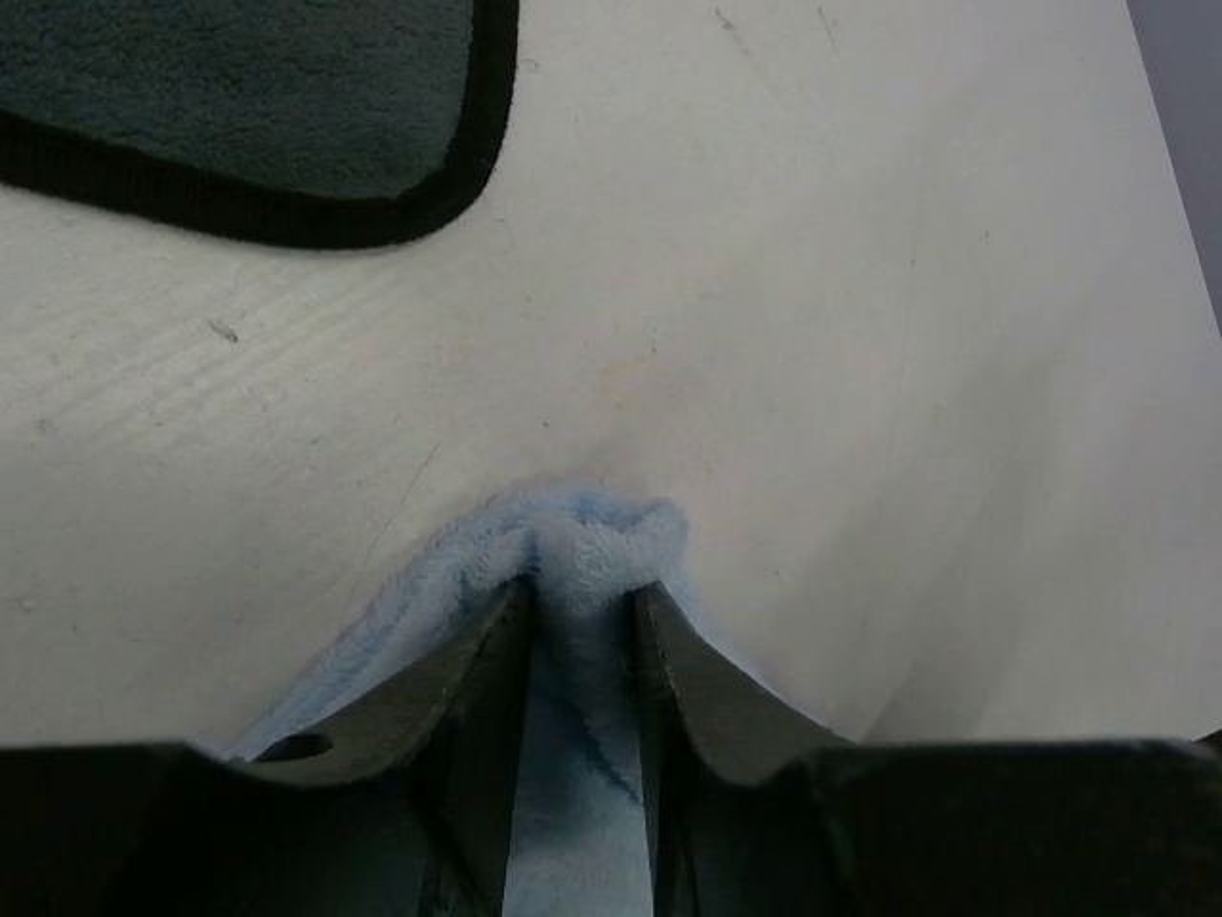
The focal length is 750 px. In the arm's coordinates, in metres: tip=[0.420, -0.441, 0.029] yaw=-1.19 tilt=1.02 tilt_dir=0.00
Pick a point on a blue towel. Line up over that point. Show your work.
Blue towel: pixel (592, 545)
Going straight down, the gripper lands at: (582, 587)
Error right in the image ≈ -0.002 m
Error up in the image ≈ 0.008 m
Image right, in the arm's axes = (cos(yaw), sin(yaw)) = (cos(-1.19), sin(-1.19)) = (0.372, -0.928)
Image up, in the arm's axes = (-sin(yaw), cos(yaw)) = (0.928, 0.372)
Move = error right × image right + error up × image up = -0.002 × (0.372, -0.928) + 0.008 × (0.928, 0.372) = (0.007, 0.005) m
Target = tip + move = (0.420, -0.441) + (0.007, 0.005) = (0.427, -0.436) m
Distance to move = √(0.007² + 0.005²) = 0.009 m
Lined up already (within 0.02 m)? 0.009 < 0.02, so yes
